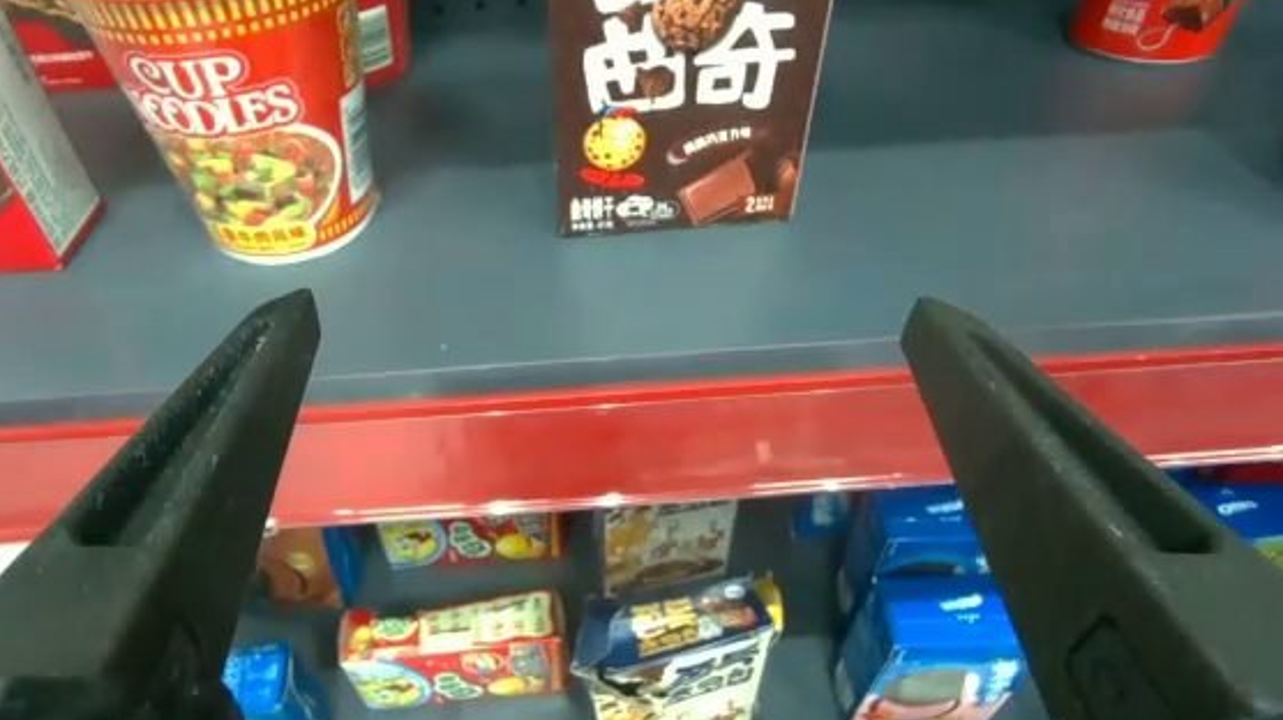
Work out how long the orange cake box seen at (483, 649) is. 14.7 centimetres.
